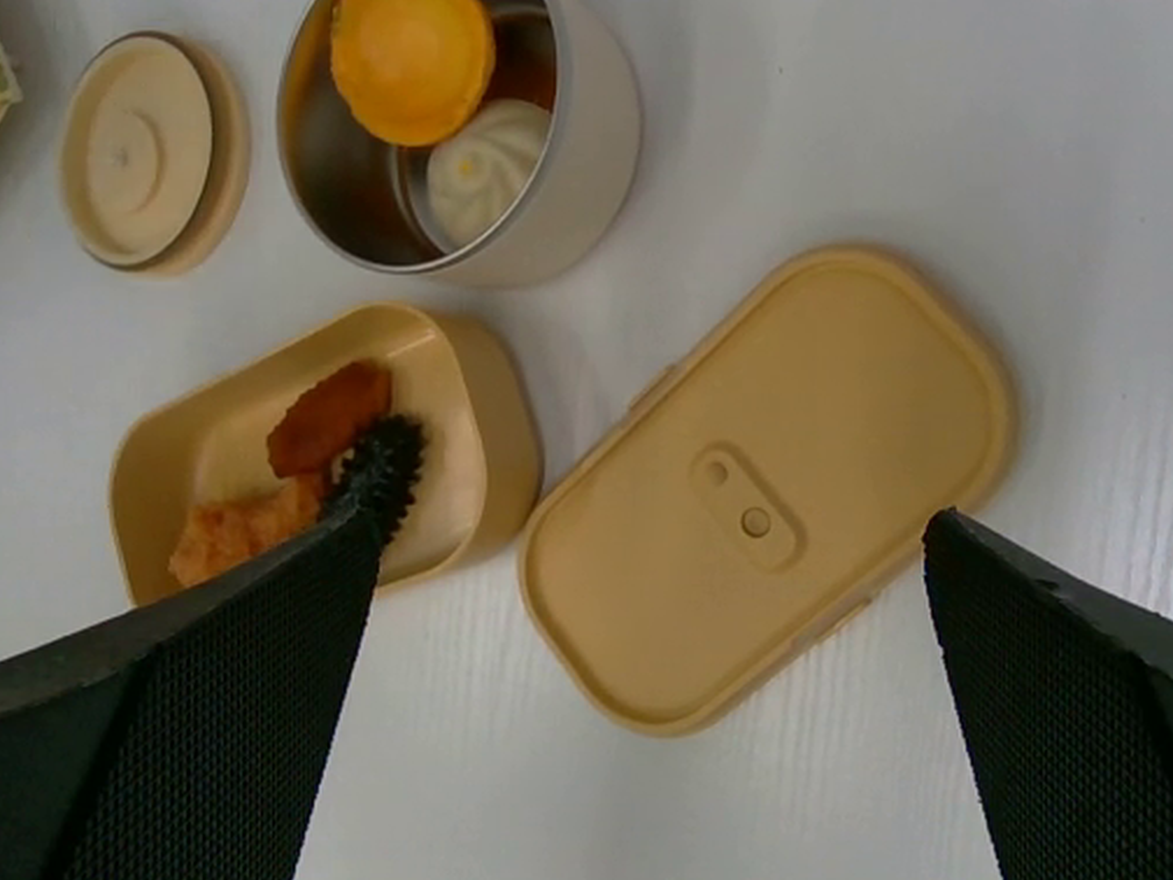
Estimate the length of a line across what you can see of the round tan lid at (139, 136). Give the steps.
True span ≈ 10.6 cm
Opposite edges: (112, 263), (160, 38)
Span in the image = √((160 − 112)² + (263 − 38)²) = 230 px
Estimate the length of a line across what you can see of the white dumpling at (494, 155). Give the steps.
True span ≈ 5.4 cm
Opposite edges: (433, 217), (541, 108)
Span in the image = √((541 − 433)² + (217 − 108)²) = 153 px
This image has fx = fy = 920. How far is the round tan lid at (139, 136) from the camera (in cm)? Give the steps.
Depth = focal length × true span ÷ span in the image = 920 × 10.6 ÷ 230 = 42.4 cm
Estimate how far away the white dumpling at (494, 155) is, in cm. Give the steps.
Depth = focal length × true span ÷ span in the image = 920 × 5.4 ÷ 153 = 32.5 cm
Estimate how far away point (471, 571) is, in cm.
35.9
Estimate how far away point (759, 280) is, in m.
0.312
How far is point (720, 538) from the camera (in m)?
0.311
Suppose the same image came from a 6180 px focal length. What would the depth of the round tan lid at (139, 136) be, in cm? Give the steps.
Depth = focal length × true span ÷ span in the image = 6180 × 10.6 ÷ 230 = 284.8 cm
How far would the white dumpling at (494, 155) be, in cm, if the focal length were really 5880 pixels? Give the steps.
Depth = focal length × true span ÷ span in the image = 5880 × 5.4 ÷ 153 = 207.5 cm
